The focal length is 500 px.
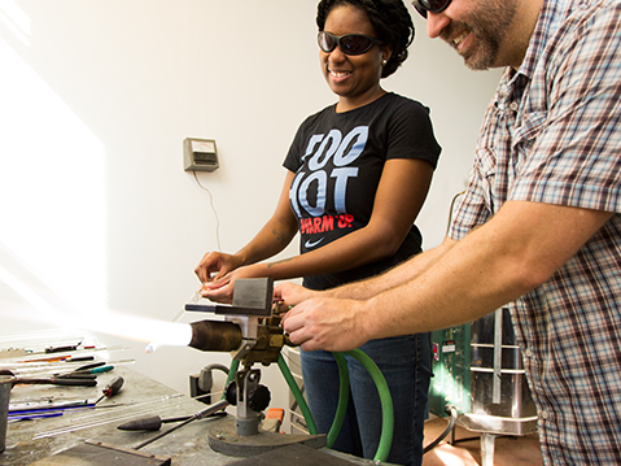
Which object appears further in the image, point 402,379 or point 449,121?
point 449,121

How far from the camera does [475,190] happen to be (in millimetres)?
997

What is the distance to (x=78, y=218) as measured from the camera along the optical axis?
7.66 feet

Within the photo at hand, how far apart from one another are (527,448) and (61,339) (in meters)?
2.83

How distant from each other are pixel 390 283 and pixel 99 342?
5.86 feet

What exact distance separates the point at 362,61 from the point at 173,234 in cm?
154

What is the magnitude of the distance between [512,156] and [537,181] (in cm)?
22

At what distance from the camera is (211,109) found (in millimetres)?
2716

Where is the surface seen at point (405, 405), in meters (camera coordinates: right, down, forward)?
(0.22, 0.40, 1.18)

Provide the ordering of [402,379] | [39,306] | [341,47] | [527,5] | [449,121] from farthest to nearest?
[449,121] > [39,306] > [341,47] > [402,379] > [527,5]

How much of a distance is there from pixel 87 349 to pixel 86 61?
1445 millimetres

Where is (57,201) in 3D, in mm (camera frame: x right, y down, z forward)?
(-1190, -147, 2288)

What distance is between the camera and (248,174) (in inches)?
112

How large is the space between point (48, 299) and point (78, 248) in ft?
0.86

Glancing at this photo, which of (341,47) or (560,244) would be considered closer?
(560,244)

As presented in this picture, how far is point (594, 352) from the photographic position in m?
0.68

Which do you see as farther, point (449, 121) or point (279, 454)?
point (449, 121)

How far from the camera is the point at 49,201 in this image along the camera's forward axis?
2.27 m

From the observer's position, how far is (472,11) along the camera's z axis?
0.83 metres

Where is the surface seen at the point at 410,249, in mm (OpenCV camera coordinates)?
(267, 45, 1346)

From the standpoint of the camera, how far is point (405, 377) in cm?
120

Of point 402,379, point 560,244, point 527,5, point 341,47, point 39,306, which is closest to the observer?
point 560,244

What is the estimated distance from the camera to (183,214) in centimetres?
261
